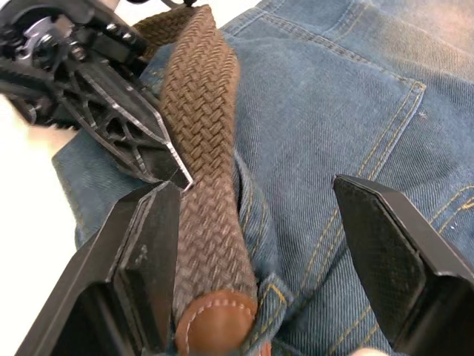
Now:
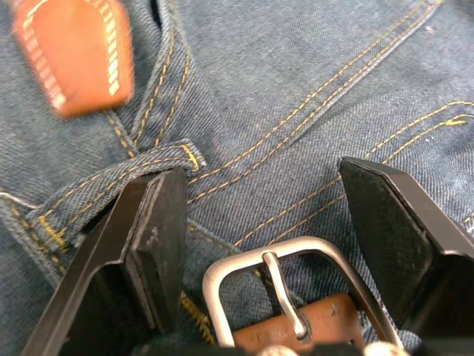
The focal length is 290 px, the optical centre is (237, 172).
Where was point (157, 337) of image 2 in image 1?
on the gripper
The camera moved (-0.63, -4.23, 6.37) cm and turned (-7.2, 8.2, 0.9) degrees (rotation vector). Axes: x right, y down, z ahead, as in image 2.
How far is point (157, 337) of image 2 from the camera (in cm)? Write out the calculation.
Match in image 1: it moves with the camera, so can't triangulate
Depth ≈ 6.8 cm
